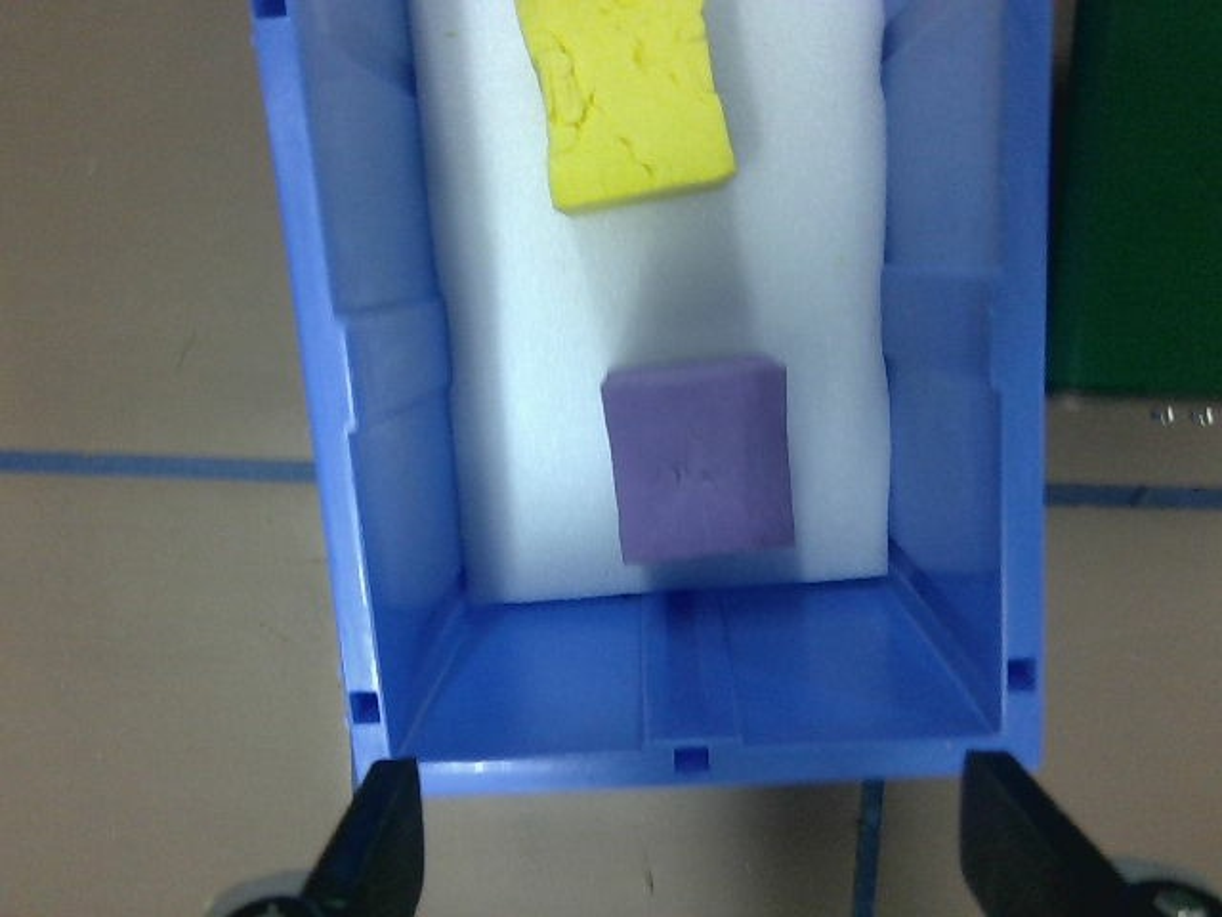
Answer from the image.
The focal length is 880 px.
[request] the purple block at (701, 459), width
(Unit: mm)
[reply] Approximately 57mm
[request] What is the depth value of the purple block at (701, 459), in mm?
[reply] Approximately 293mm
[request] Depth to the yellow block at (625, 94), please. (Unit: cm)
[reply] Approximately 27.3cm
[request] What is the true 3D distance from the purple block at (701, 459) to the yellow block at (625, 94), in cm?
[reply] Approximately 11.7cm
